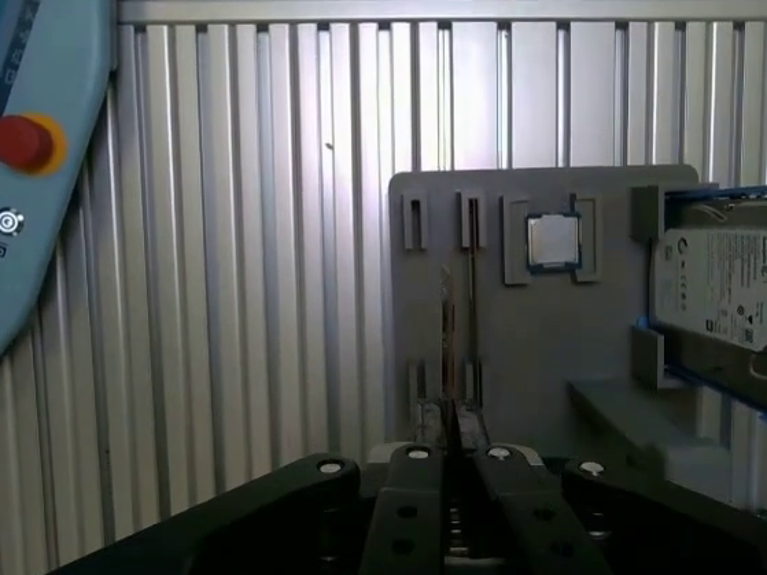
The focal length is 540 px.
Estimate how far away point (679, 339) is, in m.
0.32
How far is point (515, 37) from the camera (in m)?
0.35
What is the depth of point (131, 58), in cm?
34.6
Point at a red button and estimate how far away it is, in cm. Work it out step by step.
Position in the image: (19, 143)
Opposite edges: (9, 165), (31, 121)
Span in the image = √((31 - 9)² + (165 - 121)²) = 49 px
Physical span ≈ 2.8 cm
Distance from the camera = focal length × physical span / span in the image = 540 × 2.8 / 49 = 30.9 cm
